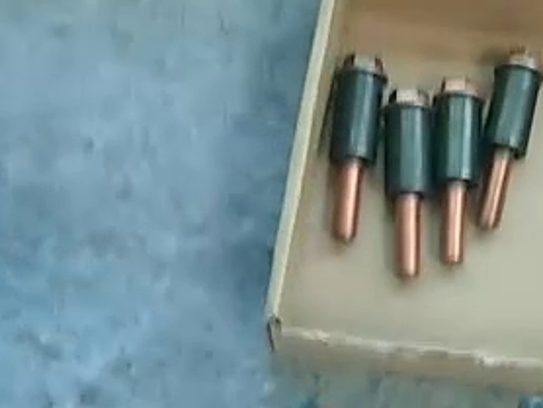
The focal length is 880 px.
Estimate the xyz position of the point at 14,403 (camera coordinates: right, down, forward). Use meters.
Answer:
(-0.088, 0.069, 0.315)

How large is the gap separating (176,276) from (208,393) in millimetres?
45

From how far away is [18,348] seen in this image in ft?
1.06

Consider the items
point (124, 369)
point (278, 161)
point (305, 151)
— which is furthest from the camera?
point (278, 161)

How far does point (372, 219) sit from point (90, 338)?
0.11m

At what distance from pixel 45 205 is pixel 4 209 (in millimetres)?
15

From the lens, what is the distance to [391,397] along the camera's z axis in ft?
1.02

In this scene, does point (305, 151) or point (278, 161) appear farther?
point (278, 161)

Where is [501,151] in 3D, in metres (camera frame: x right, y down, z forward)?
(0.087, -0.020, 0.328)

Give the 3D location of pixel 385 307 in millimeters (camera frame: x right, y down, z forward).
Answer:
(42, 38, 321)

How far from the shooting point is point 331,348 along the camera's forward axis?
0.911 feet

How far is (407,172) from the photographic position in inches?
12.68

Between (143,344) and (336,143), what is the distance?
4.01 inches

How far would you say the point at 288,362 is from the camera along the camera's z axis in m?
0.32

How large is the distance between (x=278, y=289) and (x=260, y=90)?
0.11 meters

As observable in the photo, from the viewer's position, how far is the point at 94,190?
0.34 metres

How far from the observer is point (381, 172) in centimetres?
34.0

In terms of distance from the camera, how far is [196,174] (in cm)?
34.6

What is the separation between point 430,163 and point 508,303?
6.0 centimetres

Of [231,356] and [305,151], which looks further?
[231,356]

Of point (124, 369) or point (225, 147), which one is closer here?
point (124, 369)

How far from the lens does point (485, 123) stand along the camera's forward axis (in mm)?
339

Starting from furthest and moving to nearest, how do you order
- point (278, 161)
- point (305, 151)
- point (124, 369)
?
point (278, 161), point (124, 369), point (305, 151)
